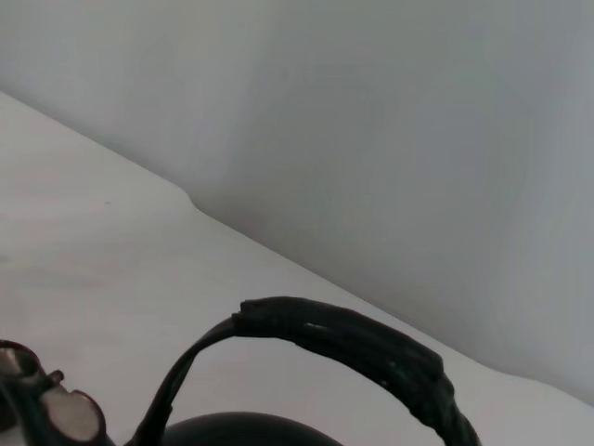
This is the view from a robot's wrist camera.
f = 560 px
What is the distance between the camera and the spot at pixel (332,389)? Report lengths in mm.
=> 384 mm
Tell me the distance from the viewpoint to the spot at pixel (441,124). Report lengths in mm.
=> 459 mm
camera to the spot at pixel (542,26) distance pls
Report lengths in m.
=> 0.402 m
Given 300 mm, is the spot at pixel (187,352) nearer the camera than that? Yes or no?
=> no
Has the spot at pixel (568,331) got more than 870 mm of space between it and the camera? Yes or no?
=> no
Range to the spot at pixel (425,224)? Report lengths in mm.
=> 485 mm
